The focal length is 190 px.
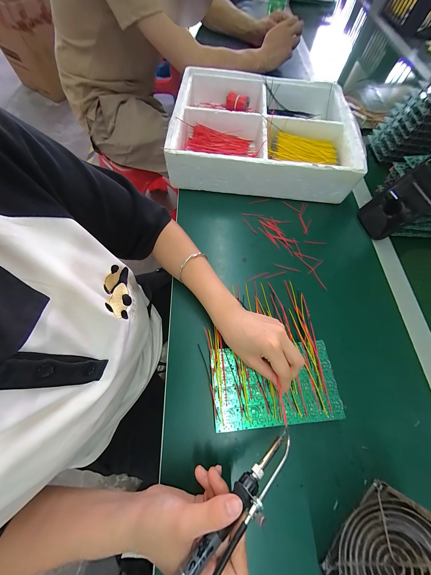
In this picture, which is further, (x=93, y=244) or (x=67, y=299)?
(x=93, y=244)

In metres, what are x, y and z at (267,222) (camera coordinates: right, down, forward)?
(0.107, -0.133, 0.397)

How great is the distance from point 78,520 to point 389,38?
68.30 inches

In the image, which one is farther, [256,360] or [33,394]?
[256,360]

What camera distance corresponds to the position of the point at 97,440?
35.5cm

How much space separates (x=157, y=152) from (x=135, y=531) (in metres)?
0.929

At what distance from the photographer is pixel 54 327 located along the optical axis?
170 millimetres

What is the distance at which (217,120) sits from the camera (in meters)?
0.426

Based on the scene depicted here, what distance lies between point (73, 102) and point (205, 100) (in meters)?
0.530

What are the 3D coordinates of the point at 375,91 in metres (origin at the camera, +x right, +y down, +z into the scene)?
(0.626, -0.767, 0.755)

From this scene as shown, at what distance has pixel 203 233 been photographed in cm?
40.3

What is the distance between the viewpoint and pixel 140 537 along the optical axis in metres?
0.179

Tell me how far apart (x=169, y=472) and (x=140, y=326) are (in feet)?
0.610

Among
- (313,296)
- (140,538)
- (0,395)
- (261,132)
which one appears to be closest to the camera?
(0,395)

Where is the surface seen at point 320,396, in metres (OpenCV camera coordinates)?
(0.146, 0.151, 0.268)

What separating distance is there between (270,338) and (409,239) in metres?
0.424

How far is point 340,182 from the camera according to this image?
37.2 centimetres

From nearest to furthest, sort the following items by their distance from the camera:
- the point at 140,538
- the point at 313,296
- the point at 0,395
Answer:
the point at 0,395 → the point at 140,538 → the point at 313,296

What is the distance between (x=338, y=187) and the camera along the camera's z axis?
381mm

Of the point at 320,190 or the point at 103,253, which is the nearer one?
the point at 103,253

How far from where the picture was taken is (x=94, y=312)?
0.645 ft

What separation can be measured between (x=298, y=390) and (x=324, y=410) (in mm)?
39

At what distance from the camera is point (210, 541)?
17.0 centimetres
